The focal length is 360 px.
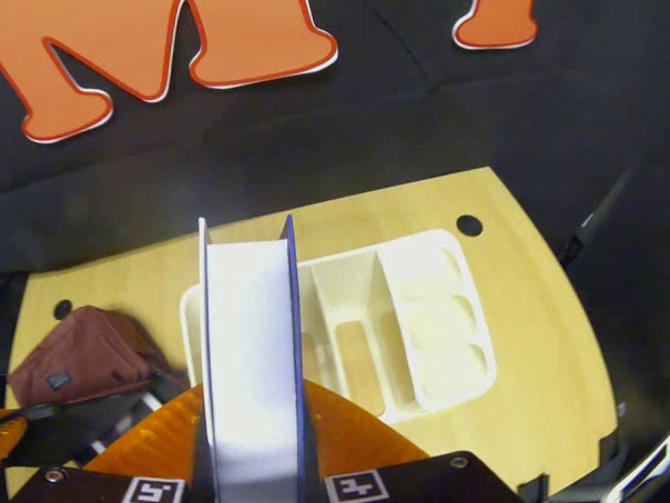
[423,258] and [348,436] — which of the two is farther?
[423,258]

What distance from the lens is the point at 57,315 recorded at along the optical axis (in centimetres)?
58.8

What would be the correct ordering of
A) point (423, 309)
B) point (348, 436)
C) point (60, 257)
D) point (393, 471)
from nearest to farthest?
point (393, 471) → point (348, 436) → point (423, 309) → point (60, 257)

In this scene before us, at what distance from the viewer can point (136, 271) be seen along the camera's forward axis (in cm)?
65.6

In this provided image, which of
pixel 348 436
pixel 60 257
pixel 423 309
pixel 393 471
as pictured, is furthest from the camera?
pixel 60 257

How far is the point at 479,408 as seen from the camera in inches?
18.70

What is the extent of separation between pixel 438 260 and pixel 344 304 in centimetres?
17.0

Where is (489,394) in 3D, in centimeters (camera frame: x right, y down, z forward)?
(25.9, 24.9, 48.5)

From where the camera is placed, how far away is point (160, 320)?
23.48 inches

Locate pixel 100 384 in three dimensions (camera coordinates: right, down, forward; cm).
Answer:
(-35.8, 25.4, 44.3)

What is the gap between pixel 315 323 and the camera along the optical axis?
21.03 inches

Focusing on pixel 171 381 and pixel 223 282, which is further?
pixel 171 381

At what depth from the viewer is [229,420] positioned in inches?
4.37

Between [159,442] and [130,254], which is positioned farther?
[130,254]

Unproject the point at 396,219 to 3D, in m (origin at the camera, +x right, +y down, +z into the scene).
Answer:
(0.122, -0.069, 0.686)

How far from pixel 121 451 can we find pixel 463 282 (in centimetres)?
40.8

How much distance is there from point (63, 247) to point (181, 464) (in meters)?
0.66

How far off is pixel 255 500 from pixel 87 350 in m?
0.53

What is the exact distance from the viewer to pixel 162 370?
1.562ft

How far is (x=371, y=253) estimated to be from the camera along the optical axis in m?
0.44

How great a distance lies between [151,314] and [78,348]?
0.17 m

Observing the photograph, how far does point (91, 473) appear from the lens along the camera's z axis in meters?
0.06

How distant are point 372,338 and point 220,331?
0.45 metres
